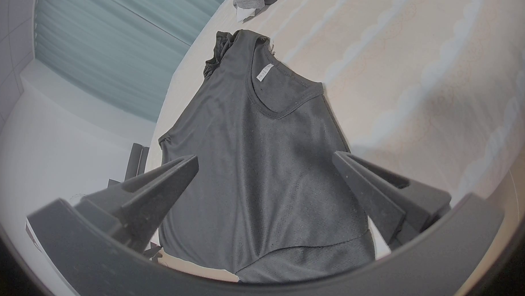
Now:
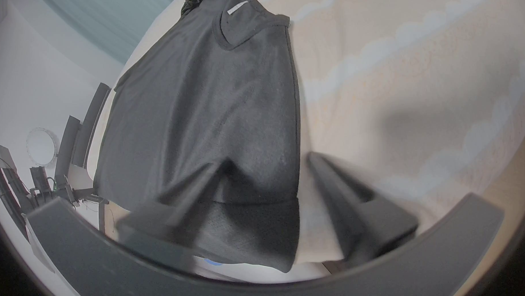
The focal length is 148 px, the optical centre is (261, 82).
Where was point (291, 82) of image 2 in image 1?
[344, 148]
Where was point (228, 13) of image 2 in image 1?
[258, 79]
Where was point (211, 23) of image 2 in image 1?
[246, 92]
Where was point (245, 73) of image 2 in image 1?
[302, 144]
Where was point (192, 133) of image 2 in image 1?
[270, 199]
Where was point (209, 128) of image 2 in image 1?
[285, 194]
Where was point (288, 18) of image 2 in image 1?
[320, 84]
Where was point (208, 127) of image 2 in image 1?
[284, 193]
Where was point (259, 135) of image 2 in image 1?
[331, 193]
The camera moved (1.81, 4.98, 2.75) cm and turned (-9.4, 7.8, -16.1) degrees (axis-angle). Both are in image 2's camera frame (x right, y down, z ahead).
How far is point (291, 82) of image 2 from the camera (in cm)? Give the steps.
In image 1: (344, 148)
Lens distortion: too large to triangulate
Depth by eye ≈ 9.3 cm
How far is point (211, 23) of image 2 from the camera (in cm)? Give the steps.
In image 1: (246, 92)
Lens distortion: small
With the camera's turn undone = (246, 92) rotated by (9.4, -7.8, 16.1) degrees = (227, 60)
Shift in y = 60 - 23 = 37 px
Pixels from centre = 60 - 82 = -22 px
Depth = (focal length * move down - pixels from centre * move ahead) / shift = (148 * 4.98 - (-22) * 2.75) / 37 = (737.04 - (-60.5)) / 37 = 797.54 / 37 = 21.6 cm
